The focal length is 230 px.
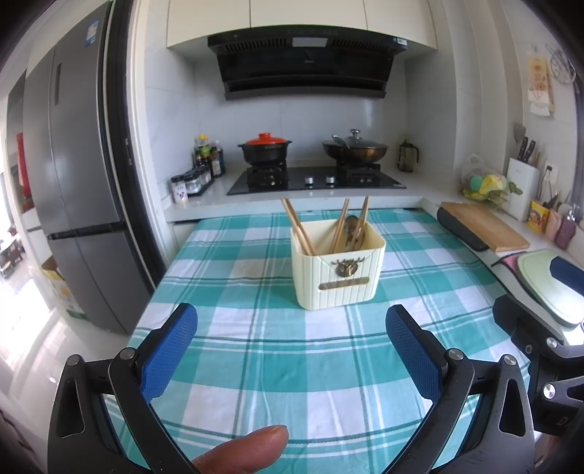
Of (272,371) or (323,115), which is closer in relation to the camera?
(272,371)

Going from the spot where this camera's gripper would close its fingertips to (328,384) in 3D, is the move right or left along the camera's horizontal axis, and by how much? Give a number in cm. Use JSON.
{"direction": "right", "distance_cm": 5.7}

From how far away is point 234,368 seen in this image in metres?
0.309

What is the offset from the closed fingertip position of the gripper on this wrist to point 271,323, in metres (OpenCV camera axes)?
(-0.034, 0.115, 0.263)

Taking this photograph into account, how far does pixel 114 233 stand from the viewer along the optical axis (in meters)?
0.751

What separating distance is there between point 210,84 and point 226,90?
0.588ft

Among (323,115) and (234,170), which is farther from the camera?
(234,170)

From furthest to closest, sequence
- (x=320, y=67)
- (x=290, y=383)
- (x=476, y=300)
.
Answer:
(x=320, y=67)
(x=476, y=300)
(x=290, y=383)

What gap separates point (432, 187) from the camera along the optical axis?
0.884 meters

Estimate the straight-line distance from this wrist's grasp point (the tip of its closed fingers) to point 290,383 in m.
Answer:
0.235

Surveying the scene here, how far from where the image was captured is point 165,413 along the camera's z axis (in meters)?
0.222

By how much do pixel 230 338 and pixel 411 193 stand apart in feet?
2.738

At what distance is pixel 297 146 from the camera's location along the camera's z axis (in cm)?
123.0

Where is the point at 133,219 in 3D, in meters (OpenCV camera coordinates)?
(-0.604, -0.085, 0.713)

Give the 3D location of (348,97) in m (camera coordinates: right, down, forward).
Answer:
(0.337, -0.834, 1.084)

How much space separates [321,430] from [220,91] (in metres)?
1.450

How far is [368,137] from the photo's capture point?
1.199m

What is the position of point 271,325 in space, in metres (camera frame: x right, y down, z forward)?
(-0.034, 0.153, 0.388)

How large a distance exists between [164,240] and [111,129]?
47.9 cm

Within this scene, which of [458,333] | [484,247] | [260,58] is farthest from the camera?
[260,58]

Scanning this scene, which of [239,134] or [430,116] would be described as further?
[239,134]

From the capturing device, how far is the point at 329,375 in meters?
0.293

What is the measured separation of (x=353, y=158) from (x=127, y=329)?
162.0cm

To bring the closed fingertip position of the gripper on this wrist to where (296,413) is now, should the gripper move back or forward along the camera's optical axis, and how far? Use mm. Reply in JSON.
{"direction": "forward", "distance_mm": 112}

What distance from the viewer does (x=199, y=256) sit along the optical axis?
59.5 cm

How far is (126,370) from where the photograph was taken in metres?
0.054

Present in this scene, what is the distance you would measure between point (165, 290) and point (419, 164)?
4.366 ft
